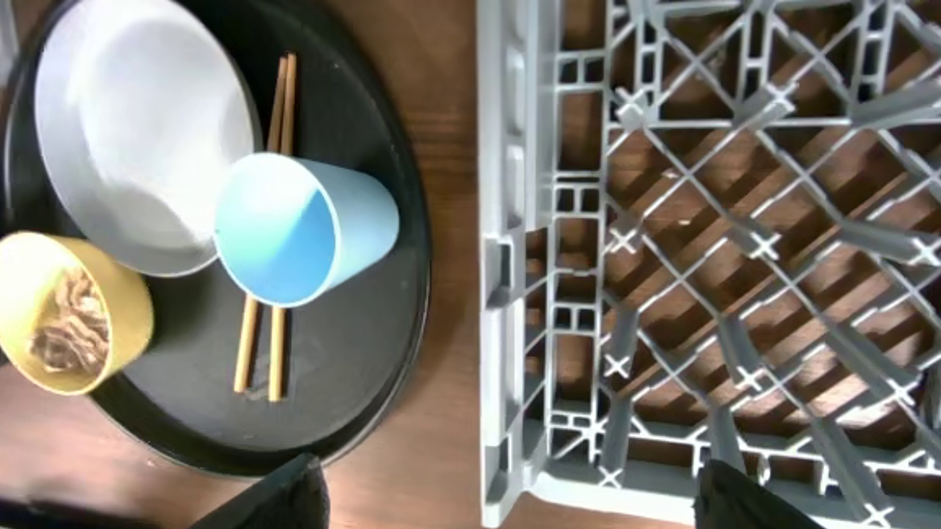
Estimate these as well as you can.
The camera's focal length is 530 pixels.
Q1. Which half of the picture (left or right) would you mask so that the cup disappears?
A1. left

Q2. Relative to the cup, is a rightward gripper move in the camera view a move away from or toward it?
A2. away from

